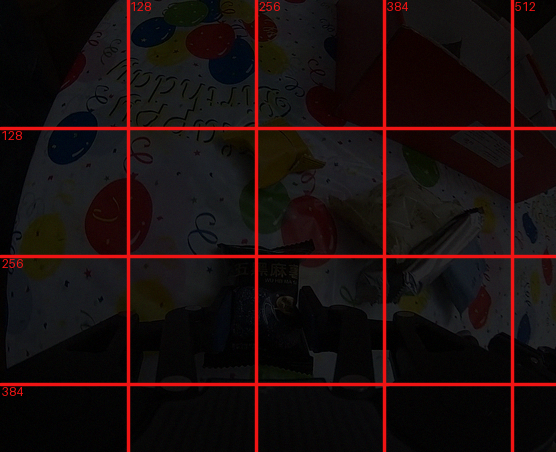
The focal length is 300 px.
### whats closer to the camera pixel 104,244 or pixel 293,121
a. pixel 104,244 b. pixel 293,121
a. pixel 104,244

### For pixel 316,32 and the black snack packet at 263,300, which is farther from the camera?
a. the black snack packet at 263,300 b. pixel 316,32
b. pixel 316,32

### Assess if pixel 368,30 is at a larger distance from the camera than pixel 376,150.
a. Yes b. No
b. No

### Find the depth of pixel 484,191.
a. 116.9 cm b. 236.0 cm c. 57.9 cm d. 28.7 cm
d. 28.7 cm

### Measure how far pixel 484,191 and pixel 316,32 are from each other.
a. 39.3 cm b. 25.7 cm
b. 25.7 cm

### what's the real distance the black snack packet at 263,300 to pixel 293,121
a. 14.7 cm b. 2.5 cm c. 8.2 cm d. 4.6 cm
a. 14.7 cm

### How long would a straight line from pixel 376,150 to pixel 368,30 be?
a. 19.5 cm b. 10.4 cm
b. 10.4 cm

